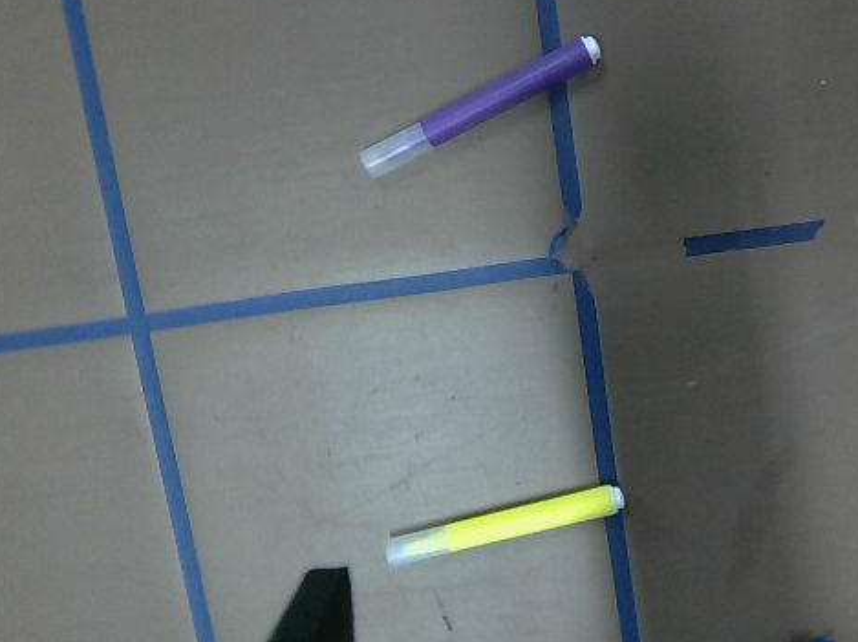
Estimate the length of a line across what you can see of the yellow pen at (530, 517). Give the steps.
True span ~ 13.5 cm
Edges: (386, 552), (623, 496)
Apparent span = sqrt((623 - 386)**2 + (552 - 496)**2) = 244 px
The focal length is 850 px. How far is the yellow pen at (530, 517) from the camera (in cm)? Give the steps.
Depth = focal length * true span / apparent span = 850 * 13.5 / 244 = 47.0 cm
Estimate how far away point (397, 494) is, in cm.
46.6
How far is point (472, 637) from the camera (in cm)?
47.8
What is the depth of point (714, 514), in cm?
46.8
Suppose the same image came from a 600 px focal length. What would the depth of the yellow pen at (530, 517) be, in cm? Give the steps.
Depth = focal length * true span / apparent span = 600 * 13.5 / 244 = 33.2 cm
